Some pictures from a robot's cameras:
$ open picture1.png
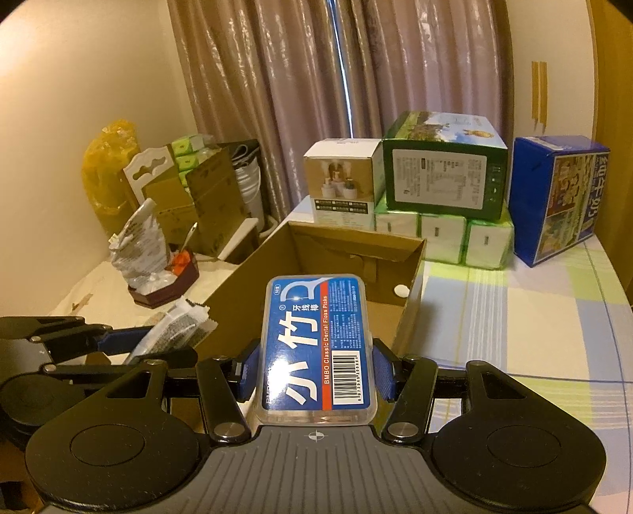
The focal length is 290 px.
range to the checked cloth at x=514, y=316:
386 millimeters
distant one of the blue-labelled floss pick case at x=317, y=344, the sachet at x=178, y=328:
The sachet
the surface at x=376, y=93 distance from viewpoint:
1223 millimeters
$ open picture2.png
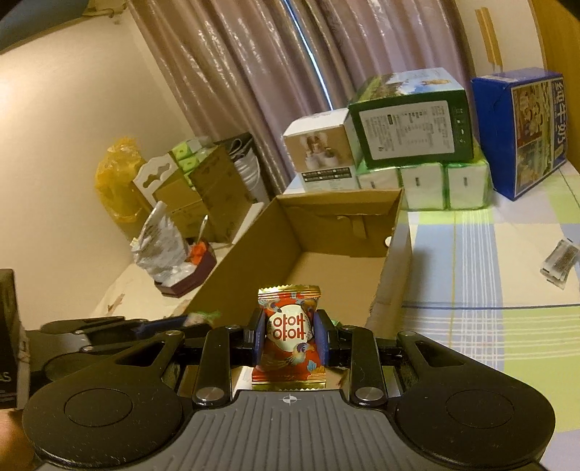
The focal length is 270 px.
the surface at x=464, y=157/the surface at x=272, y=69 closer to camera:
The surface at x=464, y=157
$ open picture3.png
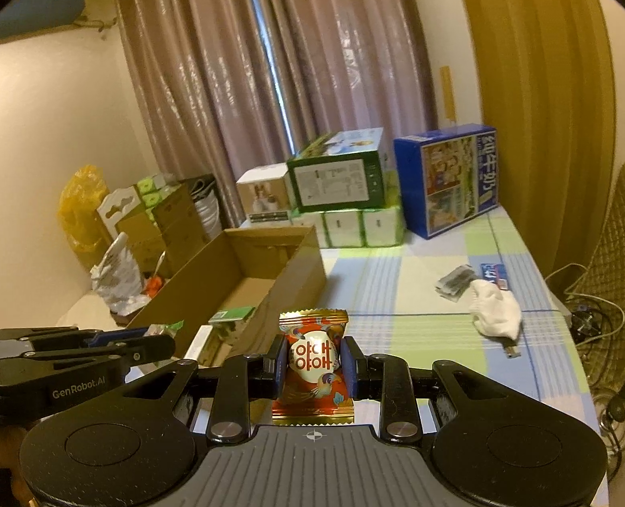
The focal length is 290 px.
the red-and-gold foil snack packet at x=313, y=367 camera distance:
127 millimeters
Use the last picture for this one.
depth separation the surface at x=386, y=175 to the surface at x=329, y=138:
110 millimeters
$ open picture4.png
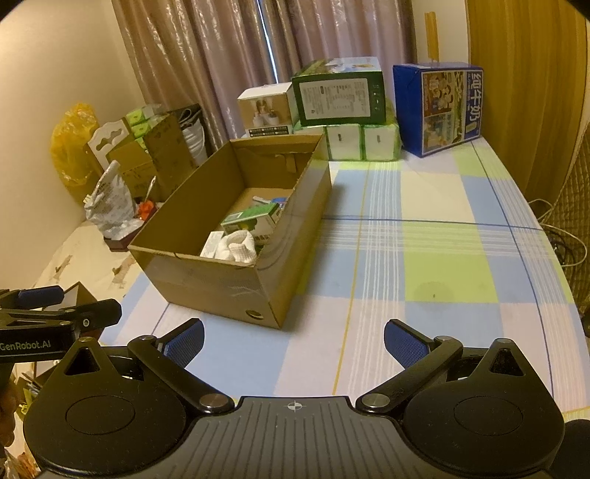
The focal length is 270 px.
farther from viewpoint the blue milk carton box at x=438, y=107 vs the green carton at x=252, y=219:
The blue milk carton box
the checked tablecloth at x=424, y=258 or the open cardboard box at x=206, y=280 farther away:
The checked tablecloth
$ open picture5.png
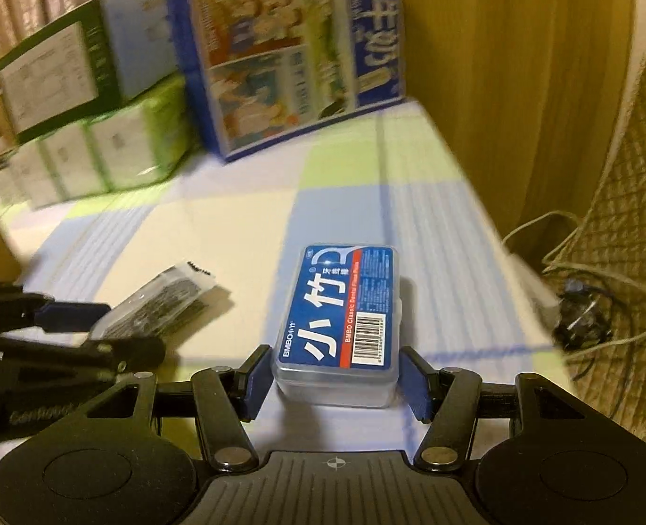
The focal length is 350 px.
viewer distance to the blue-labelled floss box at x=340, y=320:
140 millimeters
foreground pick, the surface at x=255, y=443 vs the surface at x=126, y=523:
The surface at x=126, y=523
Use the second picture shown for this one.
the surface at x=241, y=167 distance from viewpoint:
1498 millimeters
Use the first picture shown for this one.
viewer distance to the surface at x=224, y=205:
1310 millimeters
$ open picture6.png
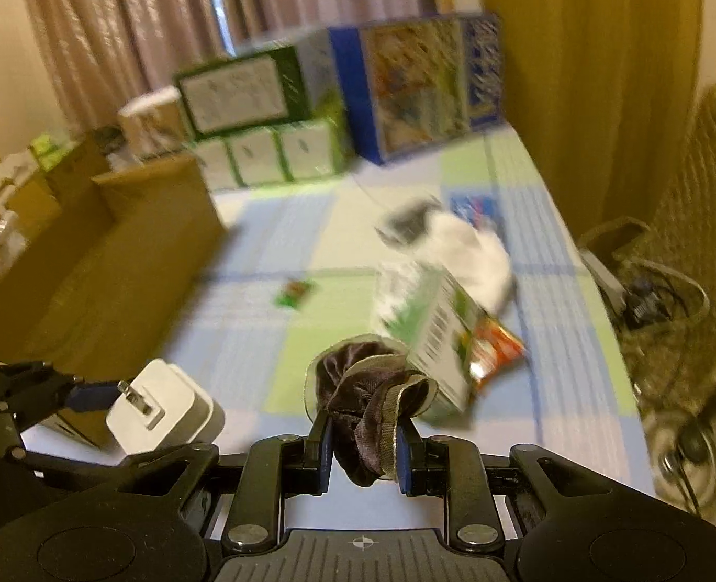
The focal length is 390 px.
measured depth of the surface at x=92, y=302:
298 millimeters
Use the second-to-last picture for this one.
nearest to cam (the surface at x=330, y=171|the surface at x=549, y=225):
The surface at x=330, y=171
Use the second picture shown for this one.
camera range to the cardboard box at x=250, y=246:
403 millimeters
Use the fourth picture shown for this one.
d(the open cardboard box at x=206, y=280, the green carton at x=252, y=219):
135 millimeters
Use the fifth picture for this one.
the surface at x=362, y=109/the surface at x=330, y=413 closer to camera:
The surface at x=330, y=413
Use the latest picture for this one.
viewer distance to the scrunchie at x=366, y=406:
131 millimeters
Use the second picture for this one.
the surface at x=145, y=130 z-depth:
1555 millimeters
